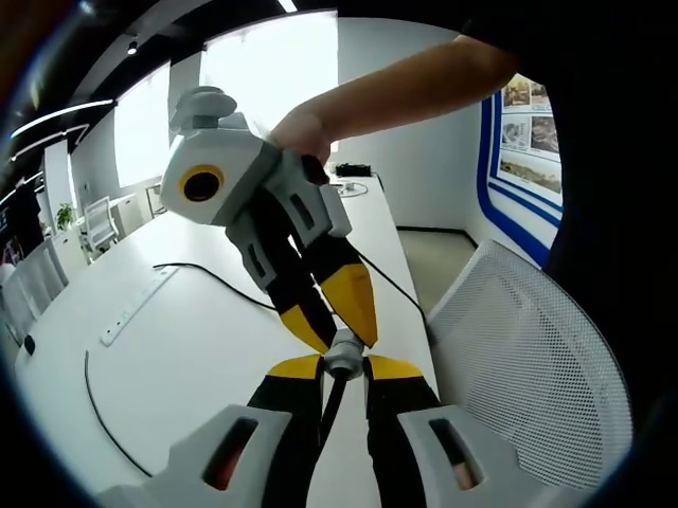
[request] I'd like the distance from the camera to the spot at (x=194, y=337). In inches, please. Number only.
[reply] 11.4
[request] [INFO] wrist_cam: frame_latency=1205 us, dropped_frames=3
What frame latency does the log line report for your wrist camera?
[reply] The log line reports a frame latency of 1205 us.
[request] Next: the gland @ (x=341, y=355) or the spot at (x=527, y=199), which is closer to the camera?
[reply] gland @ (x=341, y=355)
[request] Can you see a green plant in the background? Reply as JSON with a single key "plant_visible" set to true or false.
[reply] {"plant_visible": true}
[request] Camera-to-spot at (x=234, y=87) range? In inches, please. Number only.
[reply] 72.3
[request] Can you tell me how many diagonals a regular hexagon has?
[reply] A regular hexagon has nine diagonals.
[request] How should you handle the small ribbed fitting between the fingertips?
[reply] Grip it firmly but gently, and keep it lined up with the cable so that neither gets bent or crushed.
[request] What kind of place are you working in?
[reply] A bright office-like room
[request] Is the spot at (x=264, y=257) more in the foreground than the spot at (x=428, y=359)? Return a boolean.
[reply] True
